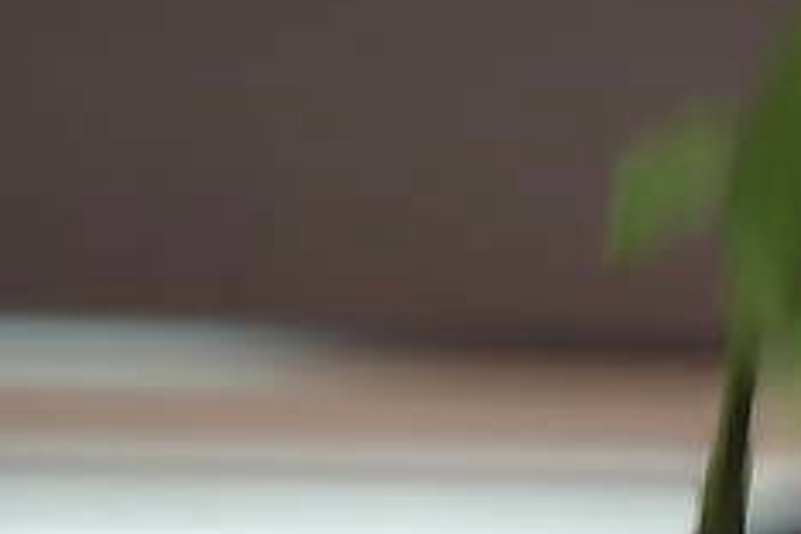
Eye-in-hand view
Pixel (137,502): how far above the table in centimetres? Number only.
0.0

